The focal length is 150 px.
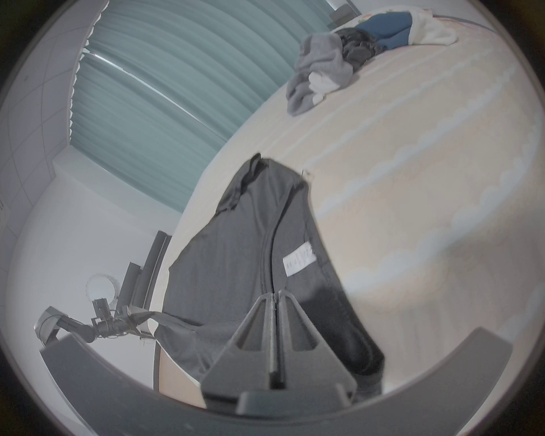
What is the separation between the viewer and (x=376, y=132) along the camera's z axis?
0.417 feet

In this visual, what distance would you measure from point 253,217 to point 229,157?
0.539 meters

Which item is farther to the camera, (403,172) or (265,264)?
(265,264)

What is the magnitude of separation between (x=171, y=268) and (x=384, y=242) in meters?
0.693

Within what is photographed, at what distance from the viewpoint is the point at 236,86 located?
1.055 meters

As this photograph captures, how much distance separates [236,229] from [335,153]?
7.31 inches

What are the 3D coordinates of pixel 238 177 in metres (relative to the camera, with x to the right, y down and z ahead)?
(-0.069, -0.082, 0.286)

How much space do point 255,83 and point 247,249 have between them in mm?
1539

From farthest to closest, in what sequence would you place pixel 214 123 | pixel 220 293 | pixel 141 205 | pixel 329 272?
pixel 141 205, pixel 214 123, pixel 220 293, pixel 329 272

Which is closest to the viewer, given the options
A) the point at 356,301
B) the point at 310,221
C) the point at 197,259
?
the point at 356,301

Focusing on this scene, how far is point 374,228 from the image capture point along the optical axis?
0.320ft

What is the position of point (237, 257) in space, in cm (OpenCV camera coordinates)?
(-4.9, 5.5, 20.1)

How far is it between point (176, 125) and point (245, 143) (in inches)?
55.86

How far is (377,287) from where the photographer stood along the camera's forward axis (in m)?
0.079

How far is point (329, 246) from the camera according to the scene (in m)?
0.120

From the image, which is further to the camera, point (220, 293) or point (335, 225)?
point (220, 293)

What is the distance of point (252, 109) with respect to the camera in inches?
48.68

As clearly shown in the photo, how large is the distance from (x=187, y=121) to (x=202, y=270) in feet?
5.616

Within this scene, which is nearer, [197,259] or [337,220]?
[337,220]

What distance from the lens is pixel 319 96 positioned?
0.830 ft

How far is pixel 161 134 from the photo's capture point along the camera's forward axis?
133.6 centimetres

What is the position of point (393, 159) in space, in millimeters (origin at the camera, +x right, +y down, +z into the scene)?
(109, -54, 104)

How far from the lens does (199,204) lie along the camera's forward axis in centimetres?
63.7
